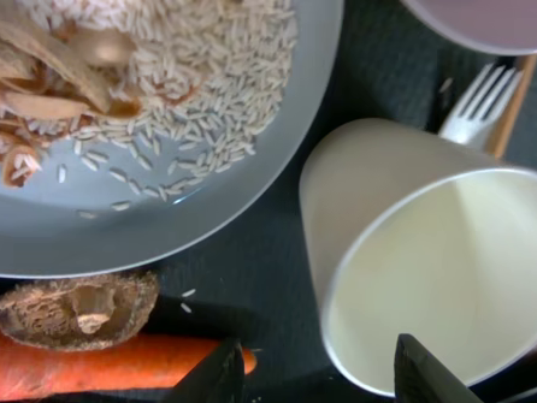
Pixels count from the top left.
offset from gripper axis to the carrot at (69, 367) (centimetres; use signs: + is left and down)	[+10.2, +5.1]
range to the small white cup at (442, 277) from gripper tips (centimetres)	6.8
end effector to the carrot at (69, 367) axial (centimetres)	4.3
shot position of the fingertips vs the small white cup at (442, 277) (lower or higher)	lower
